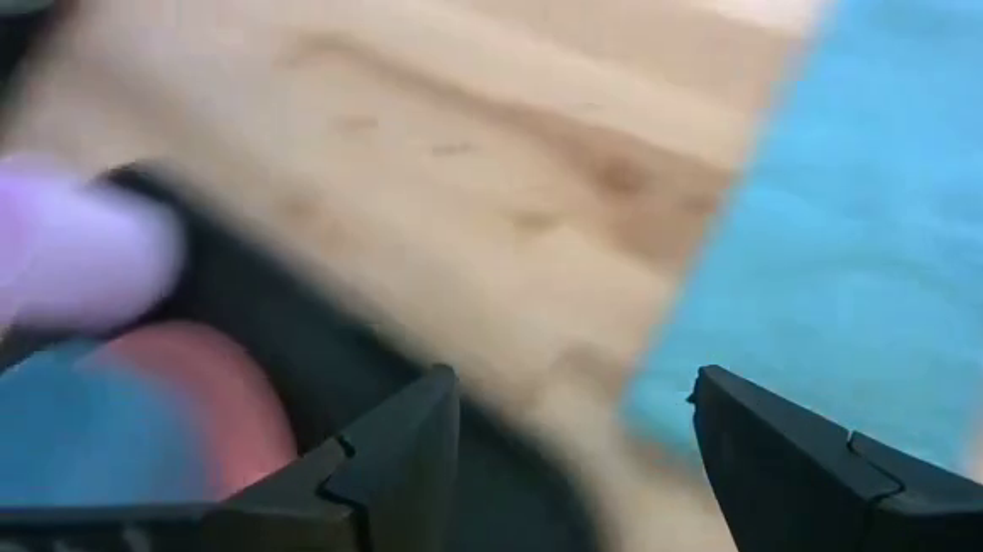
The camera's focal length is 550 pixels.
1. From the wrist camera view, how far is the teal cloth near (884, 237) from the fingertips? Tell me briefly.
The distance from the fingertips to the teal cloth near (884, 237) is 20.7 centimetres.
